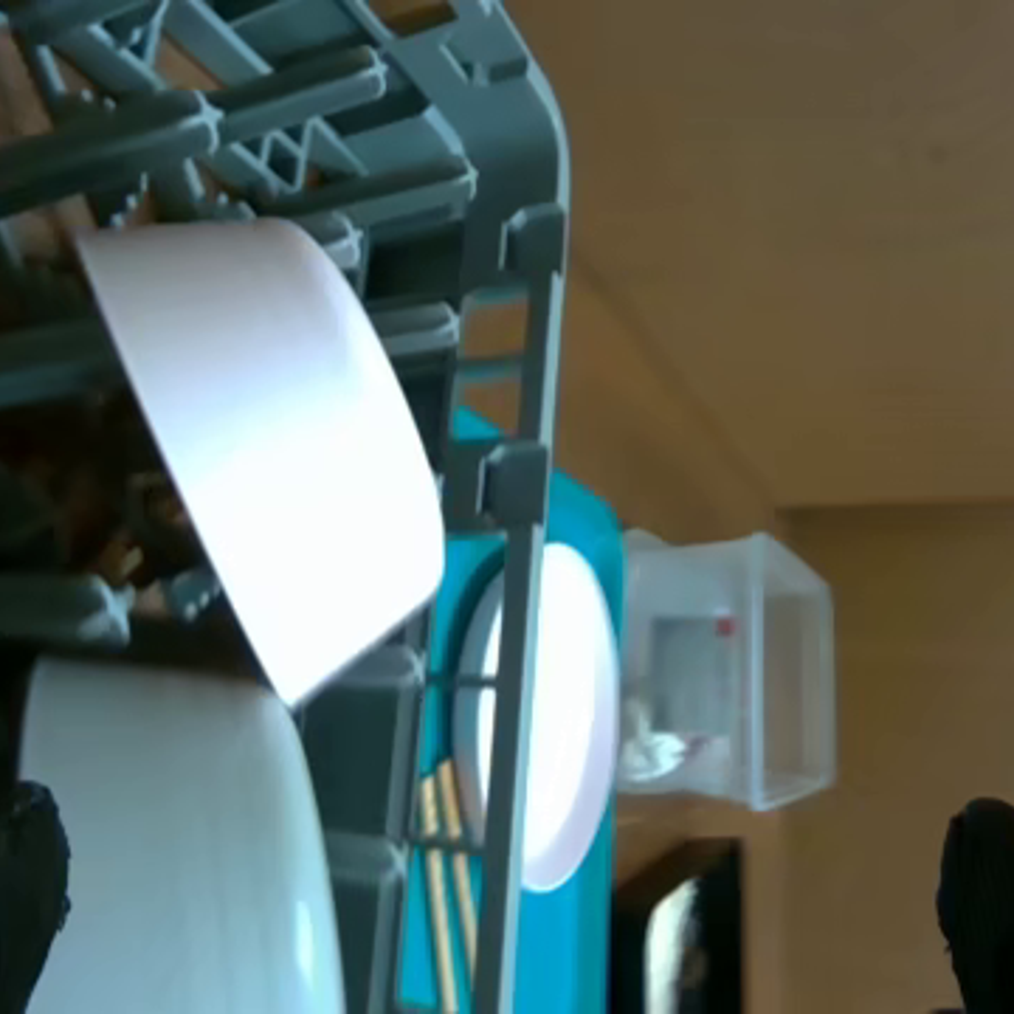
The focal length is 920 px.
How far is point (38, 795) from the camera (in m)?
0.090
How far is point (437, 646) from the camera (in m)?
0.432
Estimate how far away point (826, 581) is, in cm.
123.5
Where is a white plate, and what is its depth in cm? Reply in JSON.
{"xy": [263, 381], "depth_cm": 17.2}
